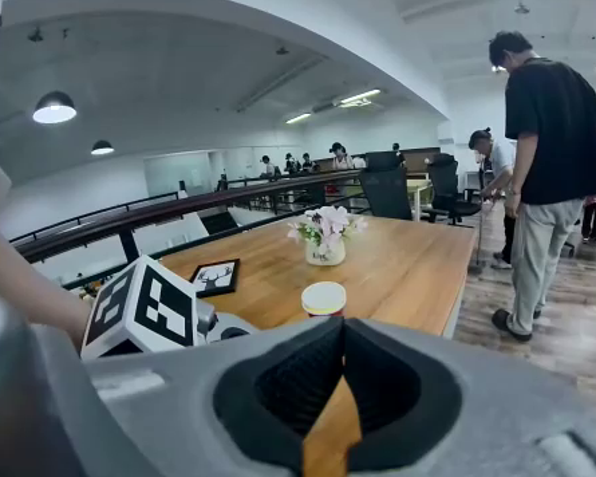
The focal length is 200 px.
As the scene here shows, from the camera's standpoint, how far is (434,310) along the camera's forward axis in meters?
0.35

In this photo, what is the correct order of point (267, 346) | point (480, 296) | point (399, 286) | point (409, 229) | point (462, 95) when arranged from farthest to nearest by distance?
point (462, 95)
point (480, 296)
point (409, 229)
point (399, 286)
point (267, 346)

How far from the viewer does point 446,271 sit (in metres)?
0.46

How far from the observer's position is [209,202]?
1.06m

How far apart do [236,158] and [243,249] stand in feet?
16.51

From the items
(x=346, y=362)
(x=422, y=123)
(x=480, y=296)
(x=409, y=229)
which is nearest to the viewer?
(x=346, y=362)

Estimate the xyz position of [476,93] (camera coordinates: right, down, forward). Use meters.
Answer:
(4.177, -3.517, 2.958)

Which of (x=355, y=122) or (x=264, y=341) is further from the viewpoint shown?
(x=355, y=122)

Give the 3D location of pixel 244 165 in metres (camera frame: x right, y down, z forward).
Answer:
(-1.495, -1.939, 5.312)

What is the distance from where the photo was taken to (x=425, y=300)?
0.39 metres

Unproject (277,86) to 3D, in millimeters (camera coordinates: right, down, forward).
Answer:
(-605, -3500, 4033)

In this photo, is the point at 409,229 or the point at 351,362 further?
the point at 409,229

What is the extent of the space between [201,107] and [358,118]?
428.0cm

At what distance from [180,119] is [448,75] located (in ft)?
22.49

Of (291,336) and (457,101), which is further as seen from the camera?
(457,101)

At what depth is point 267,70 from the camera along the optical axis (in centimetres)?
337.4

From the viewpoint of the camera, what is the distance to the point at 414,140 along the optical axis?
180.73 inches

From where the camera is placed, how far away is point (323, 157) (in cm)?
535.6

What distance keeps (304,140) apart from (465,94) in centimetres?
466.9

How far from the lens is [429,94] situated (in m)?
2.77

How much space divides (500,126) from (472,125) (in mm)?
714

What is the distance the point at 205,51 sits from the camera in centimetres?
246.9

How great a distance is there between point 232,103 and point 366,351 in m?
6.24
